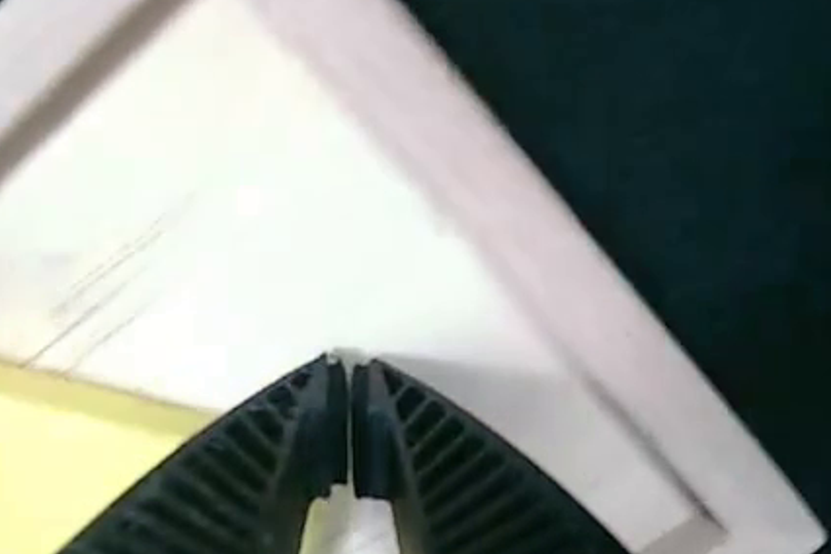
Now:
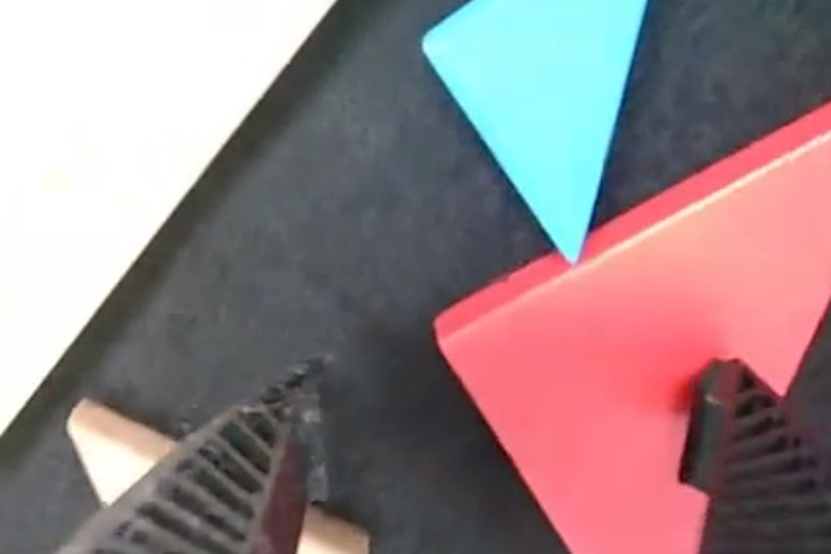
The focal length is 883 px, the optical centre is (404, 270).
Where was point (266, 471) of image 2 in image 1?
on the gripper
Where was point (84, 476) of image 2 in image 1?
out of view
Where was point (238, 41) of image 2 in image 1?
out of view
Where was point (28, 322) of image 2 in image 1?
out of view
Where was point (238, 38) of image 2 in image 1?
out of view
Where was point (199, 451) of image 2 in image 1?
on the gripper
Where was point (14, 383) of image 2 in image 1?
out of view
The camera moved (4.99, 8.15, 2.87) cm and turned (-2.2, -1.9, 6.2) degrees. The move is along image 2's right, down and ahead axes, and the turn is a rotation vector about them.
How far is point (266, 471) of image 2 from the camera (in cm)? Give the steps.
Same point in image 1: it moves with the camera, so can't triangulate
Estimated depth ≈ 10.6 cm
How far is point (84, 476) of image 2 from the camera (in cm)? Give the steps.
Same point in image 1: out of view, so can't triangulate
Estimated depth ≈ 13.8 cm
